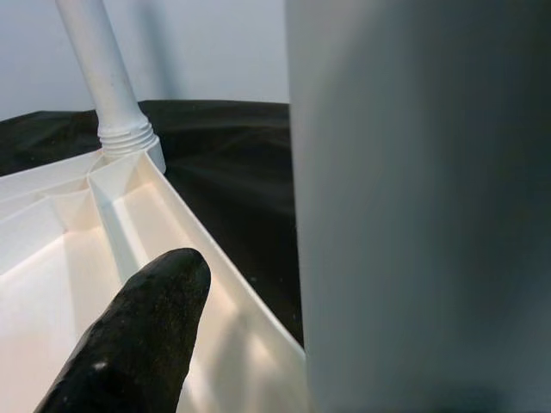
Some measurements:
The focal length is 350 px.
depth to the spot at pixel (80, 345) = 7.2 cm.
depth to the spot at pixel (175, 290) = 7.9 cm.
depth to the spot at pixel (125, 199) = 29.5 cm.
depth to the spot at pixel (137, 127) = 37.0 cm.
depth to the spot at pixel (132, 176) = 31.5 cm.
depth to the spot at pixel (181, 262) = 8.3 cm.
